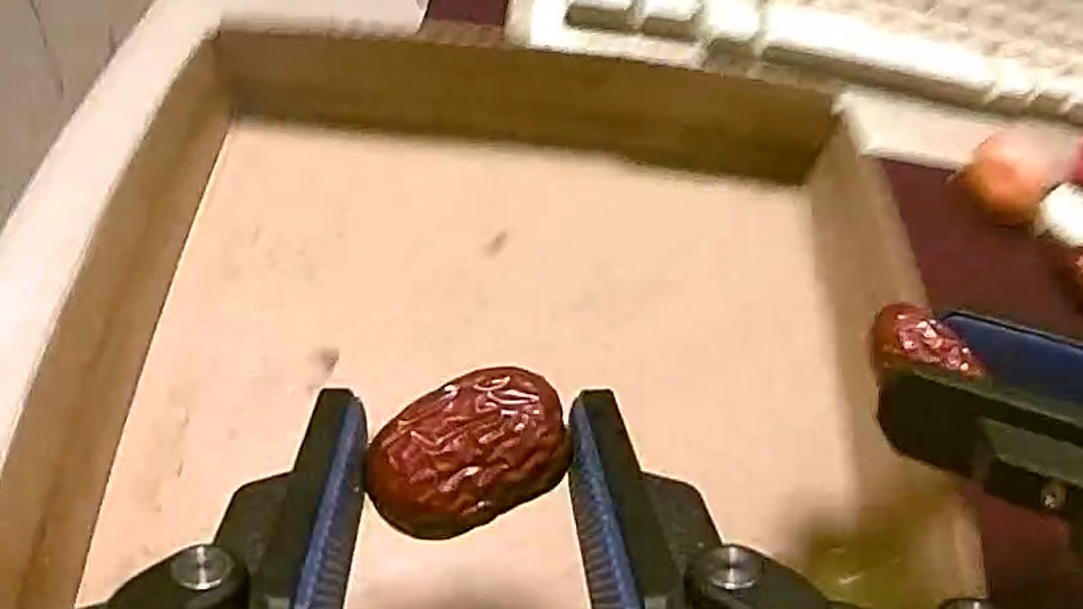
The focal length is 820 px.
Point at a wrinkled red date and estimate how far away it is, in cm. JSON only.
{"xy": [469, 451], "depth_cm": 11.1}
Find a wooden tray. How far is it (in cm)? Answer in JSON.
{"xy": [540, 259], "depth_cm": 23.5}
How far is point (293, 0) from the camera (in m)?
1.48
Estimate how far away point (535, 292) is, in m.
0.23
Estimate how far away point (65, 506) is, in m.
0.17
